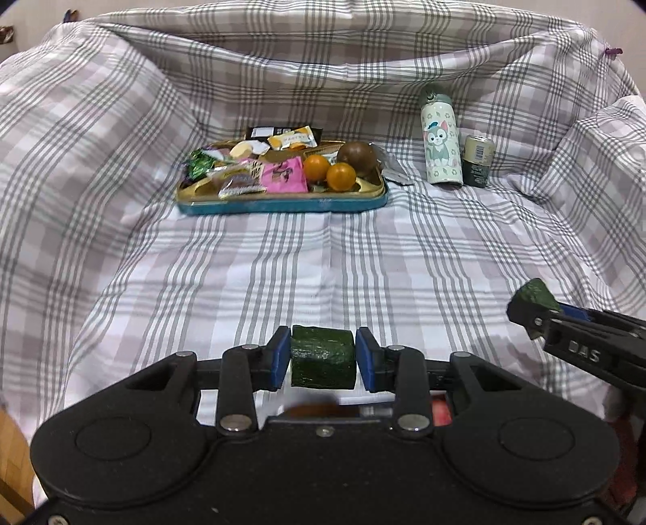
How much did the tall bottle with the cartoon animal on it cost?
Can't tell from the photo
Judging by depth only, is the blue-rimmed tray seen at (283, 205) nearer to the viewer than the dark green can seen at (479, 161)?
Yep
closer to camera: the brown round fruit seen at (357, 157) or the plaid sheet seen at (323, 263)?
That would be the plaid sheet.
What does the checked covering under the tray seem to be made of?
Woven fabric
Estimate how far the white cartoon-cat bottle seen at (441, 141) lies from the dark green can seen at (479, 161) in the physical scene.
Best guess: 8.1 cm.
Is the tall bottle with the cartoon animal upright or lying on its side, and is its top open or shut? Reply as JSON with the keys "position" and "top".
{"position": "upright", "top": "shut"}
